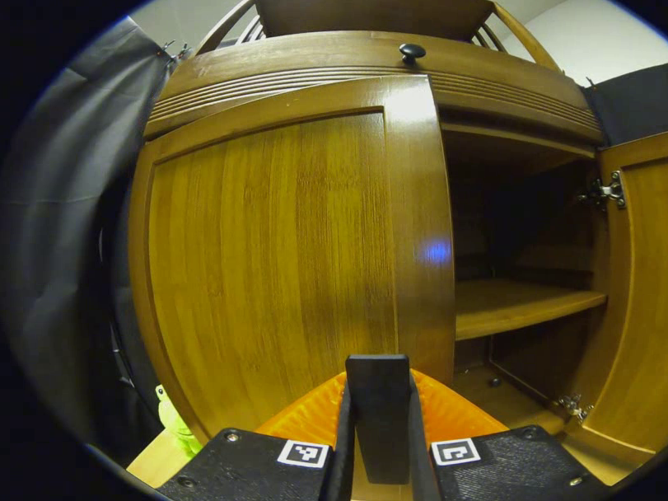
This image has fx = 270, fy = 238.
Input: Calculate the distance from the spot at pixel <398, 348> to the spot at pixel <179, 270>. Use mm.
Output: It's about 156 millimeters.
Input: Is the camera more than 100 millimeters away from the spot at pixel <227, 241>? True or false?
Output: true
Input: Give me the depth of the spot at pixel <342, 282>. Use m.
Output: Approximately 0.149 meters.
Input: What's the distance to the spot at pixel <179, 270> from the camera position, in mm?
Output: I'd say 163 millimeters.
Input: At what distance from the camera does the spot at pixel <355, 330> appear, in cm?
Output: Around 14.7 centimeters.
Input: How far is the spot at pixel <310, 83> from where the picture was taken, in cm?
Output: It's about 15.7 centimeters away.
